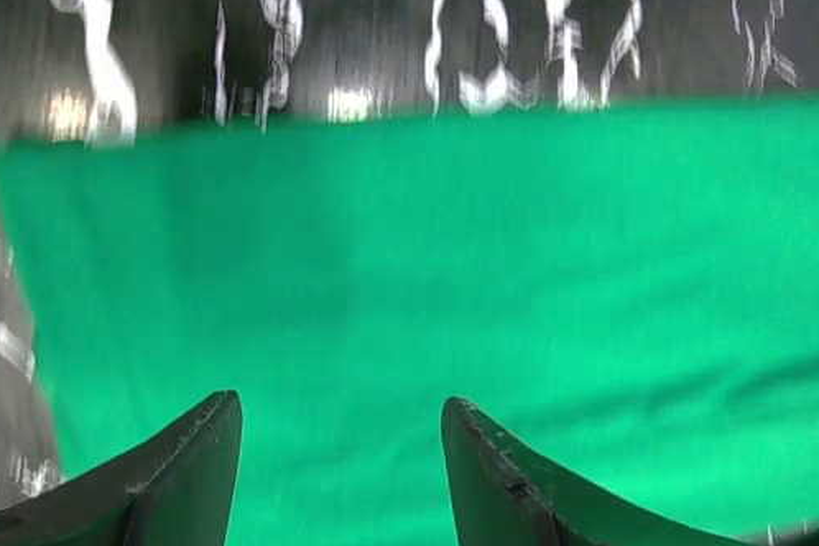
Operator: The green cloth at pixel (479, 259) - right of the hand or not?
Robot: yes
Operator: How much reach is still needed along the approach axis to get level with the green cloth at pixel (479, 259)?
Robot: 7.1 cm
